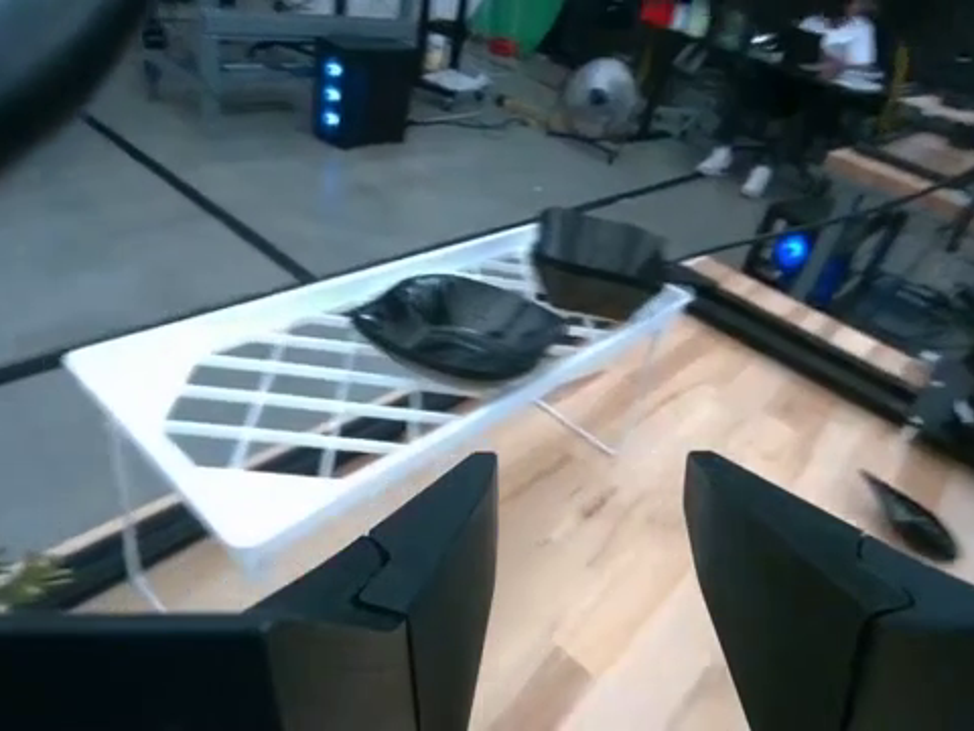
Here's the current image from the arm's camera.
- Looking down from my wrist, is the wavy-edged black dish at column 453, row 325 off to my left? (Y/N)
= Y.
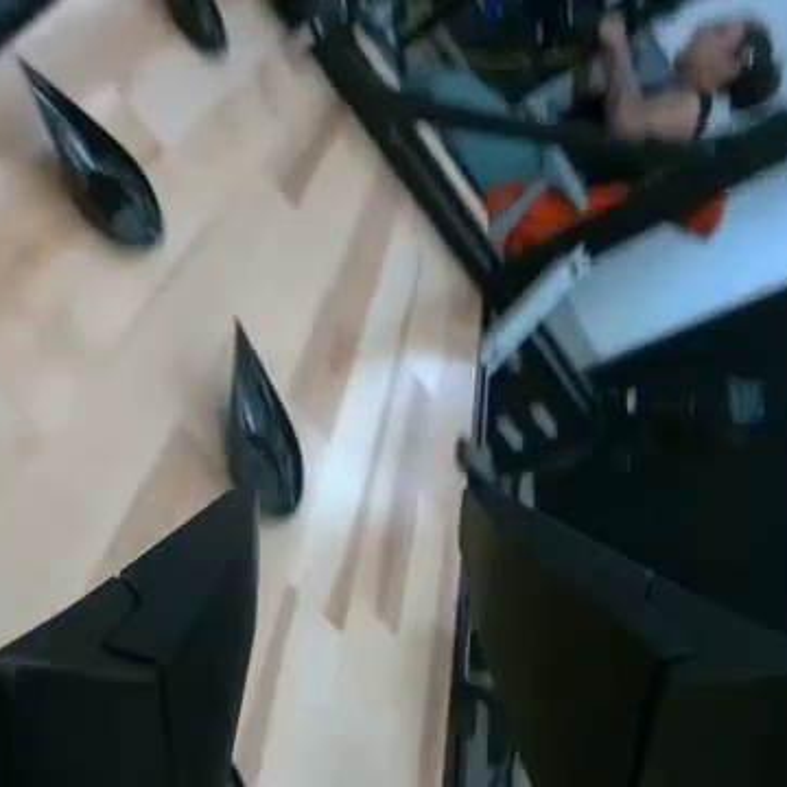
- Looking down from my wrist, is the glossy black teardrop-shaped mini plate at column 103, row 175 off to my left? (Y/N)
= Y.
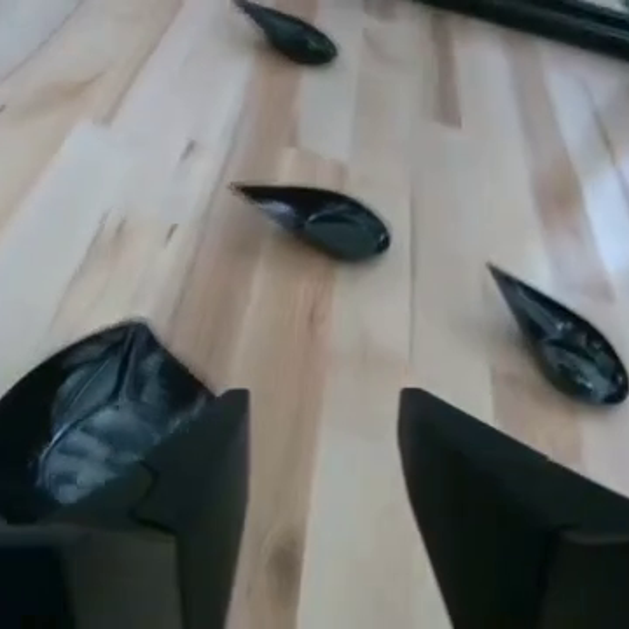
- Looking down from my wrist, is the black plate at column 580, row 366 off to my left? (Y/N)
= N.
